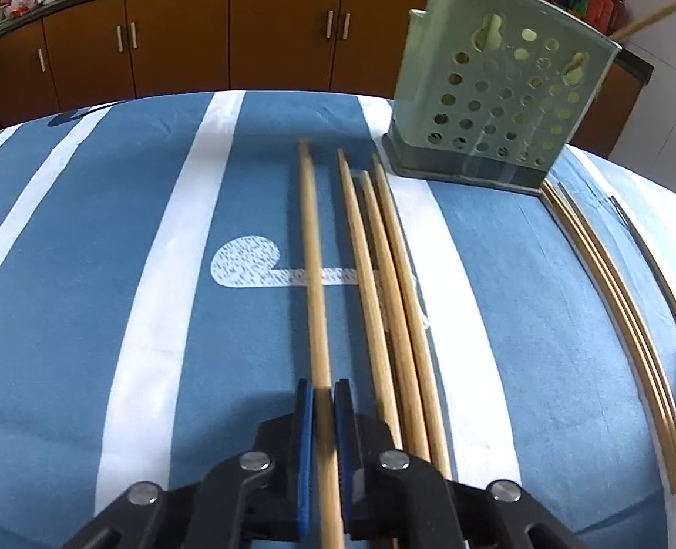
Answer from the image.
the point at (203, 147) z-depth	9.1 inches
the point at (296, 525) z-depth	2.4 inches
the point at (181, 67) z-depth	43.3 inches
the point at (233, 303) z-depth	5.9 inches
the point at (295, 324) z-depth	5.8 inches
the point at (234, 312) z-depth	5.8 inches
